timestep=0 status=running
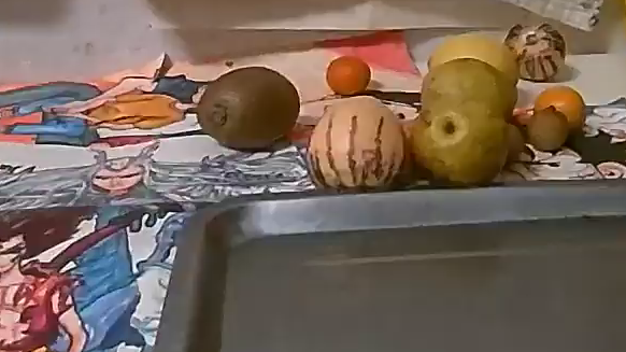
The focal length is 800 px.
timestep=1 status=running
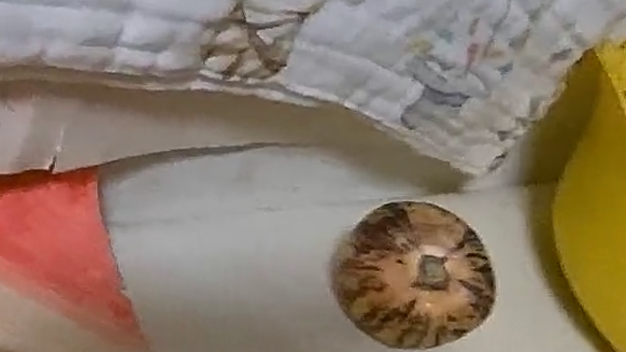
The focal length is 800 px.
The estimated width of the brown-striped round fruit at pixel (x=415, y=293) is 2.0 inches.
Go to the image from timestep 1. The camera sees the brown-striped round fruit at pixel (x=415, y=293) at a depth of 10.0 inches.
